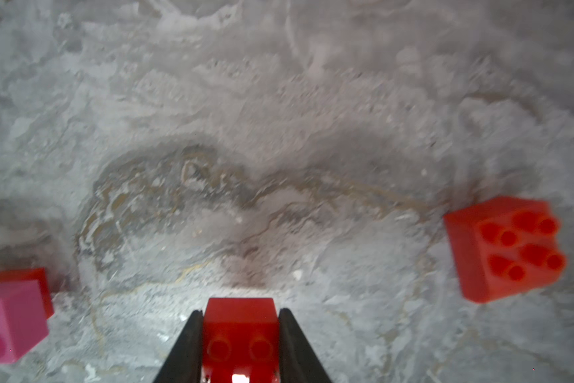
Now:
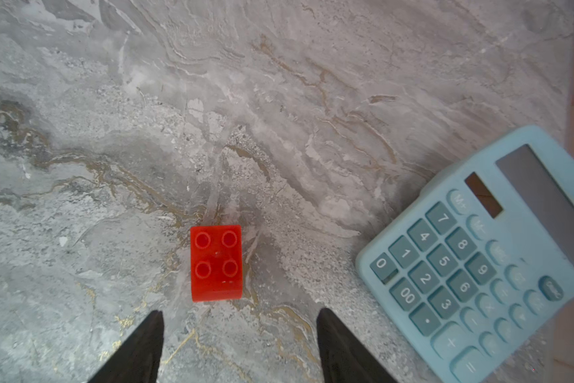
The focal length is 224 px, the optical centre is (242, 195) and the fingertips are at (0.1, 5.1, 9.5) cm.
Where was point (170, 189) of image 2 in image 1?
[401, 181]
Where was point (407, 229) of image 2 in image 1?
out of view
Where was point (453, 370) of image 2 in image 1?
out of view
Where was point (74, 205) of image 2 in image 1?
[296, 235]
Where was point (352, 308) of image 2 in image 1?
out of view
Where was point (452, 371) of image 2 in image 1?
out of view
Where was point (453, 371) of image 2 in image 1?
out of view
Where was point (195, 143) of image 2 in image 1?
[419, 110]
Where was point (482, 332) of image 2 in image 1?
out of view
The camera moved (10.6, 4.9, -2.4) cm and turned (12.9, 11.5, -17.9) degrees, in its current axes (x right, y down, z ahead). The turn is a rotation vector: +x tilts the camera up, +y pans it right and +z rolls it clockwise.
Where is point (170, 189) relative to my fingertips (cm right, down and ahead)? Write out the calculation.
Match in image 1: (401, 181)
Lens distortion: small
Without the rotation = (401, 181) rotated by (-12.9, -11.5, 17.9) degrees = (335, 269)
Disparity in x = 335 - 170 = 165 px
Pixels from centre = 335 - 242 = 93 px
Depth = (focal length · move right - pixels from centre · move ahead) / disparity = (224 · 10.6 - 93 · (-2.4)) / 165 = (2374.4 - (-223.2)) / 165 = 2597.6 / 165 = 15.7 cm
Right of the camera = (x - centre x) · depth / focal length = (170 - 242) · 15.7 / 224 = -5.0 cm
Down from the camera = (y - centre y) · depth / focal length = (189 - 195) · 15.7 / 224 = -0.4 cm
From the fingertips = (right, down, depth) - fingertips = (-5.0, -0.4, 15.7) - (0.1, 5.1, 9.5) = (-5.1, -5.5, 6.2) cm
Between the fingers? no
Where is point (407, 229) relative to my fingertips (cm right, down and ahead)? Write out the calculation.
Match in image 1: out of view, so can't triangulate
Depth ≈ 15.8 cm
Right of the camera ≈ 11.7 cm
Down from the camera ≈ 2.2 cm
From the fingertips = (right, down, depth) - fingertips = (11.7, 2.2, 15.8) - (0.1, 5.1, 9.5) = (11.6, -2.9, 6.3) cm
Between the fingers? no
